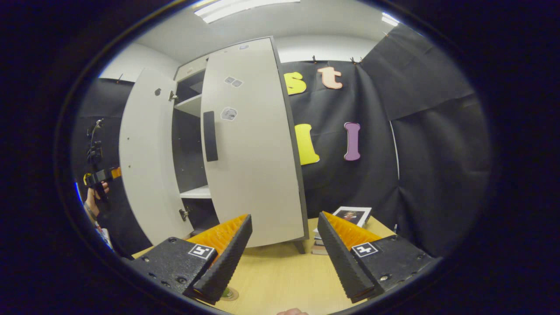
| camera-to-surface at [345, 64] distance | 81.1 cm |
| camera-to-surface at [292, 75] distance | 87.5 cm |
| camera-to-surface at [372, 159] distance | 81.5 cm |
| camera-to-surface at [291, 93] distance | 86.3 cm |
| camera-to-surface at [334, 96] distance | 82.8 cm |
| camera-to-surface at [180, 213] distance | 43.8 cm |
| distance from the surface at [292, 75] to the surface at [334, 96] | 37.5 cm |
